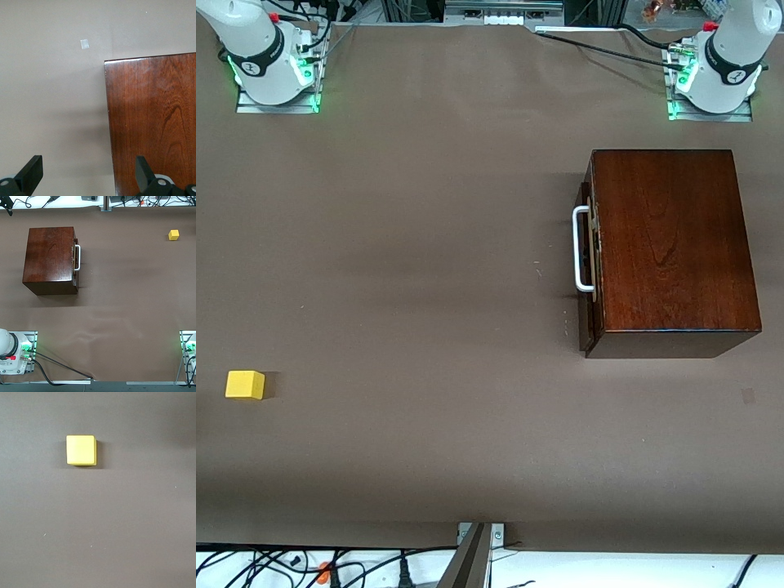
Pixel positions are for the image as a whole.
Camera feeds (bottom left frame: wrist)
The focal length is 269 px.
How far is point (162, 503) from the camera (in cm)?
54.2
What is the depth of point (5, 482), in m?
0.537
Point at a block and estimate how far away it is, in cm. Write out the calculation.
Position in the image: (81, 449)
Endpoints: (66, 450), (96, 450)
Apparent size = 96 - 66 = 30 px
True size ≈ 5.4 cm
Distance = focal length · true size / apparent size = 269 · 5.4 / 30 = 48.4 cm
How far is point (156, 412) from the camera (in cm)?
51.3
